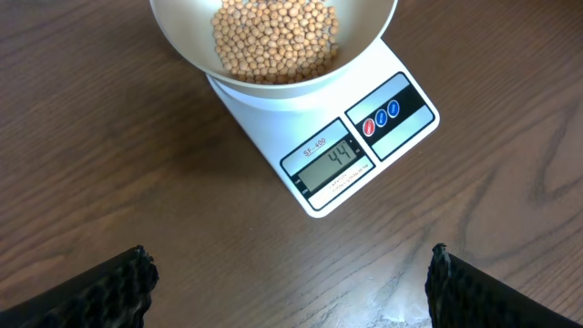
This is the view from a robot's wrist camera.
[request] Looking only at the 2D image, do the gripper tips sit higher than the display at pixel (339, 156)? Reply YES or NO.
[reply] NO.
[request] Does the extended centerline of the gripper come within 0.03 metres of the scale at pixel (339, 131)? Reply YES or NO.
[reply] NO.
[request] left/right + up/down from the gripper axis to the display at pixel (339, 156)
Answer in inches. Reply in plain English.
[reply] In the gripper frame, pointing the fingers straight at the display at pixel (339, 156) calls for a shift of 1.6 inches right and 1.4 inches down.
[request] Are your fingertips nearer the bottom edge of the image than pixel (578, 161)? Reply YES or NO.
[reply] YES.
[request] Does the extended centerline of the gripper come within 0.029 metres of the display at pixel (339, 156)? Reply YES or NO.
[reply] NO.
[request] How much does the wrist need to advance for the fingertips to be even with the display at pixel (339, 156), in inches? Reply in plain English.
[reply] In the gripper's forward direction, the gap from the tips to the display at pixel (339, 156) measures 6.5 inches.
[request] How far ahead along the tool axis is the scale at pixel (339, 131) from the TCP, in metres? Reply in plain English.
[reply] Along where the gripper points, the separation between its tips and the scale at pixel (339, 131) is 0.176 metres.
